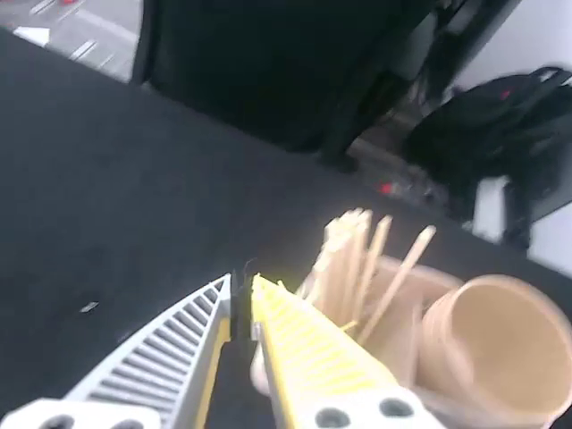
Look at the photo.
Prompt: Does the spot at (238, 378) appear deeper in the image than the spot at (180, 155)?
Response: no

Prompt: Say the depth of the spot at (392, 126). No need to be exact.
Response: 1.50m

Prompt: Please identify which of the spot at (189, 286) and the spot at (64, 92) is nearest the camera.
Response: the spot at (189, 286)

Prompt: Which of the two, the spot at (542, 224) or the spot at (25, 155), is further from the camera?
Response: the spot at (542, 224)

